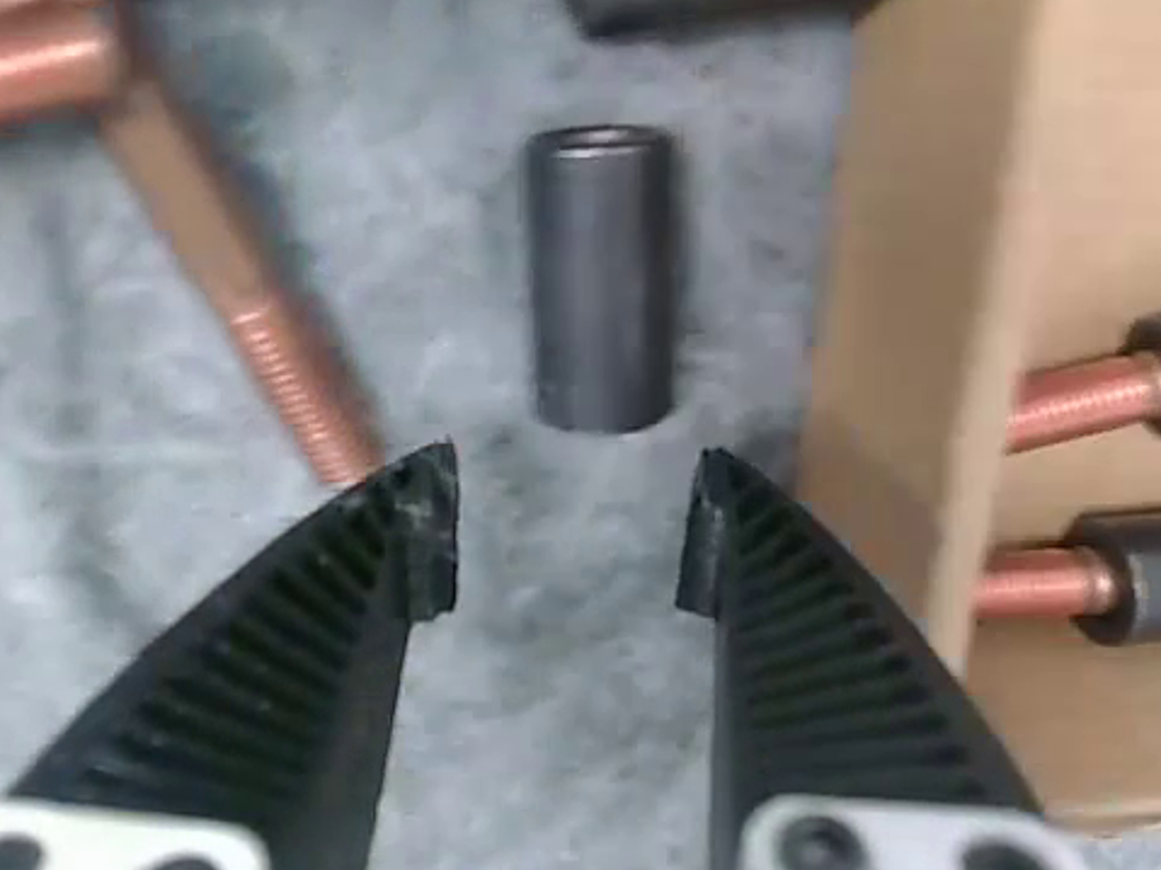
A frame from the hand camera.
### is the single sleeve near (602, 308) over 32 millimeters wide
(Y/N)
N

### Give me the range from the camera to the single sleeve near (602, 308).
Approximately 13.4 centimeters.

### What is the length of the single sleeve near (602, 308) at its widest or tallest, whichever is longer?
About 3.8 centimeters, I think.

